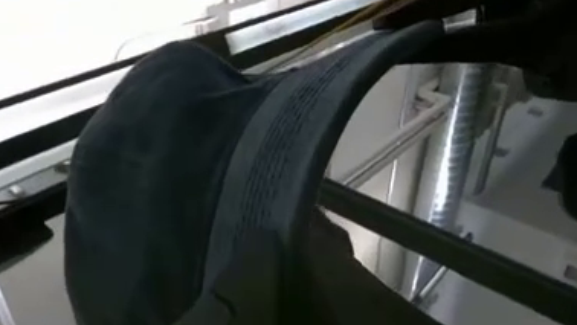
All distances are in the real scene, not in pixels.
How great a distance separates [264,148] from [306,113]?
13mm

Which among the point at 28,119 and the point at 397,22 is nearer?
the point at 397,22

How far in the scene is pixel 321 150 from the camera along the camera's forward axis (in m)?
0.107

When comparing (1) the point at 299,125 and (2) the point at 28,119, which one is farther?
(2) the point at 28,119

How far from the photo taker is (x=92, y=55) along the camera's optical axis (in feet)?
7.109

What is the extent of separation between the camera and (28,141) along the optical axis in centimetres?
119.4

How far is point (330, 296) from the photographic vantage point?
2.95 inches

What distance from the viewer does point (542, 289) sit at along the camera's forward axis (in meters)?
0.571

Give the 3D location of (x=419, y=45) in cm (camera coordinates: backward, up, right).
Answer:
(-12.8, 2.9, 3.2)

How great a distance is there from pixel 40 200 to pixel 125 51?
177.5 centimetres

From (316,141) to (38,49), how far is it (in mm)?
2176

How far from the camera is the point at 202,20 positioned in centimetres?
260.5

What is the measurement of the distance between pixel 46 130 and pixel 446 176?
4.811 m

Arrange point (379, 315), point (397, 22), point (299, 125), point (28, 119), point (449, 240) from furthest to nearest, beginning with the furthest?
point (28, 119) > point (449, 240) > point (397, 22) > point (299, 125) > point (379, 315)

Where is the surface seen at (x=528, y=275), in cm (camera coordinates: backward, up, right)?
(-58.3, -12.7, 26.8)

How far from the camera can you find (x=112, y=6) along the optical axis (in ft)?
7.132

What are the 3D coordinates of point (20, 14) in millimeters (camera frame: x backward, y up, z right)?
(-1862, 592, -1068)

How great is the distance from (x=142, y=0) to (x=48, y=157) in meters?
1.284

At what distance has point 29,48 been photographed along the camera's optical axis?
192.6 centimetres

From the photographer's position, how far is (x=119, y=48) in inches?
89.36

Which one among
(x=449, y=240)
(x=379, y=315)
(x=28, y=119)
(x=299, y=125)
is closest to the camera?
(x=379, y=315)

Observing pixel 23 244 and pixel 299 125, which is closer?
pixel 299 125

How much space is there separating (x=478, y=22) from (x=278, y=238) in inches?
3.85
